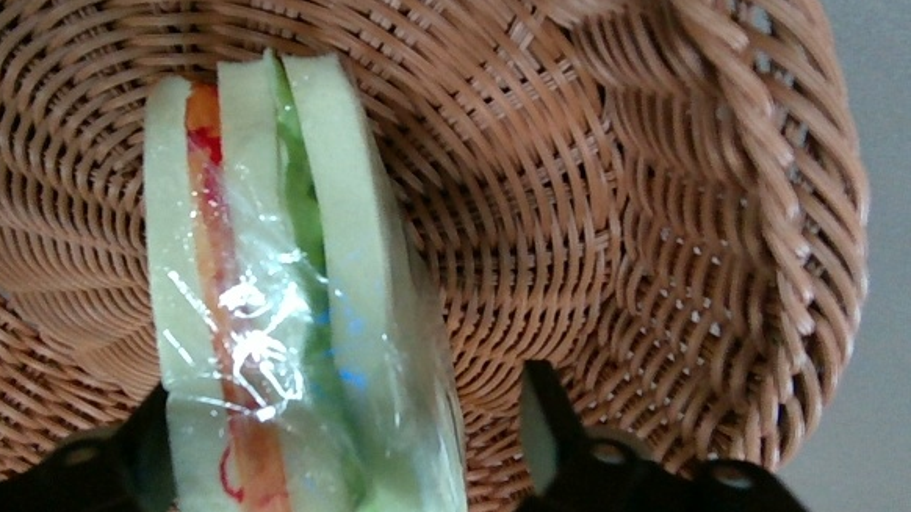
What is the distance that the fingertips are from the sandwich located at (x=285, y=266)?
It's 5.7 cm.

